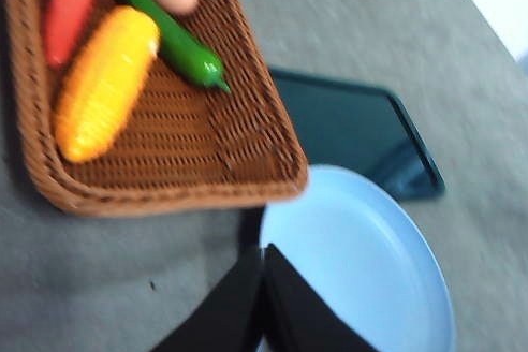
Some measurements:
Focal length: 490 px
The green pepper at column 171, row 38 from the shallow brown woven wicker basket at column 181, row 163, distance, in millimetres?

About 111 millimetres

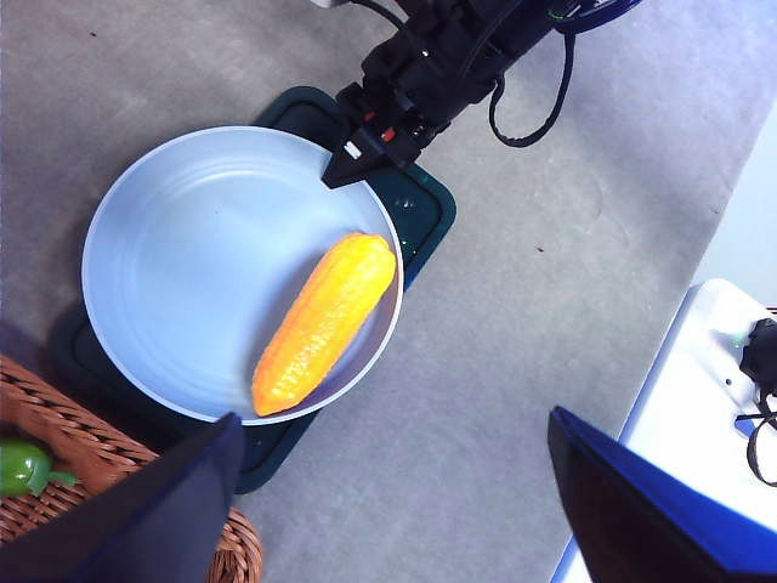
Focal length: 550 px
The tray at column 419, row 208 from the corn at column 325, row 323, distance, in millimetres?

About 137 millimetres

